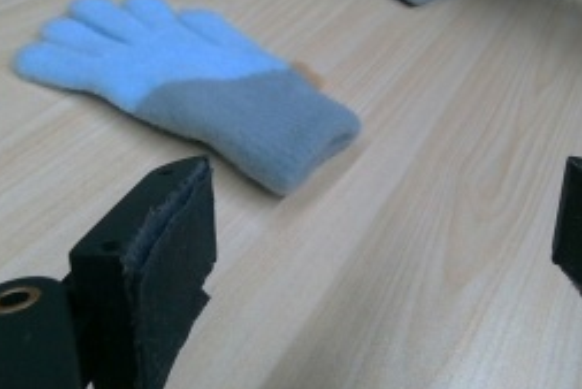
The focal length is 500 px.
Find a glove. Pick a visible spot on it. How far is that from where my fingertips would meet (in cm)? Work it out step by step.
Where the fingertips would meet: at (385, 189), depth: about 11.4 cm
Glove: at (164, 60), depth: about 20.4 cm
Ahead = object depth - fingertip depth = 20.4 - 11.4 = 9.0 cm
Right of the fingertips: about -8.3 cm
Down from the fingertips: about -4.7 cm
Straight-line distance = sqrt(ahead^2 + right^2 + down^2) = sqrt(9.0^2 + (-8.3)^2 + (-4.7)^2) = 13.1 cm
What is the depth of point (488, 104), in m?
0.263
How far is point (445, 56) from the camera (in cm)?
28.5
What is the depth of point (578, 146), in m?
0.259
